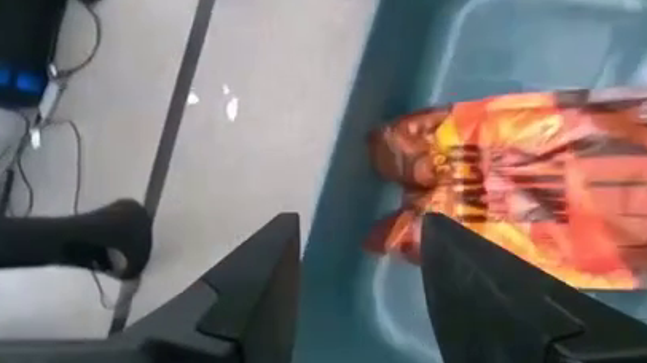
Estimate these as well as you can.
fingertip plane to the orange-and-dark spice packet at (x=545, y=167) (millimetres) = 83
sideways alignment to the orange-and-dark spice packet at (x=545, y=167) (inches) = right 3.0
